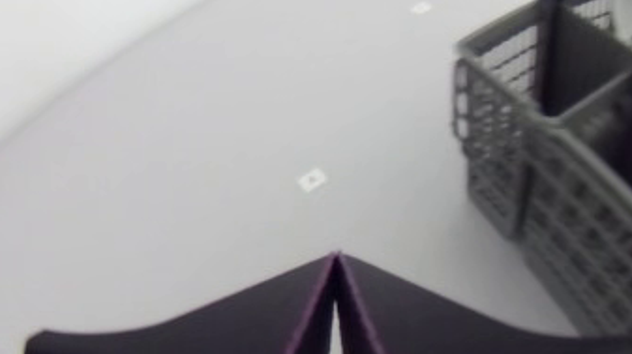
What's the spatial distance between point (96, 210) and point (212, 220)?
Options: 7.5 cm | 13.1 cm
13.1 cm
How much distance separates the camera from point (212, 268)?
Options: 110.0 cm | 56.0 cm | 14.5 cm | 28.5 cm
28.5 cm
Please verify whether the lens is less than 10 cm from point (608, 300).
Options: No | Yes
No
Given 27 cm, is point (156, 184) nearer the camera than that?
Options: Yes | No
No
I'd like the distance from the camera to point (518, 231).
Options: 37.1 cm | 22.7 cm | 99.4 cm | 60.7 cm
22.7 cm
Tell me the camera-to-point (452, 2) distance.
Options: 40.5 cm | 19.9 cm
40.5 cm
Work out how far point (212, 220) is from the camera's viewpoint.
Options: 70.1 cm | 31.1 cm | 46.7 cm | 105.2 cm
31.1 cm
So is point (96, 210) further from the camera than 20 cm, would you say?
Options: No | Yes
Yes
